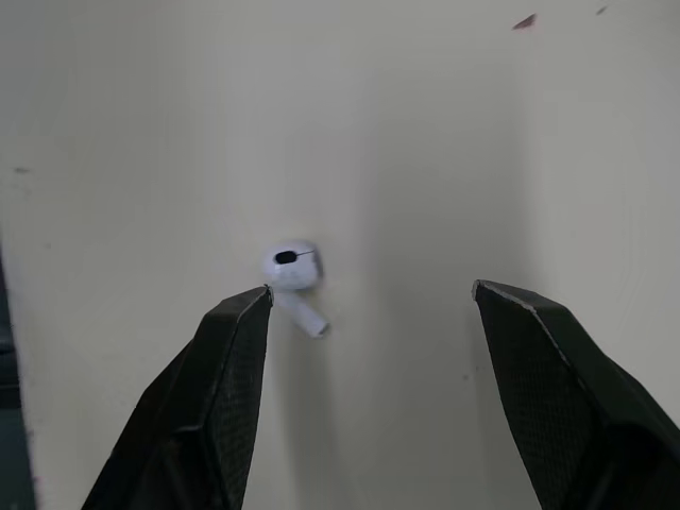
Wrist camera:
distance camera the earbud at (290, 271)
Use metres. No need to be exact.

0.11

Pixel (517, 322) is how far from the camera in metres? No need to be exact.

0.08

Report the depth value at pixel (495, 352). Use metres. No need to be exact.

0.09

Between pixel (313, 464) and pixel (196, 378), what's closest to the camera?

pixel (196, 378)

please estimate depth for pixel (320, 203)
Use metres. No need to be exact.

0.12

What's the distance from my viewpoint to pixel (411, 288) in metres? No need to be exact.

0.12

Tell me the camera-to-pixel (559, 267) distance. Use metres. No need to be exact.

0.12

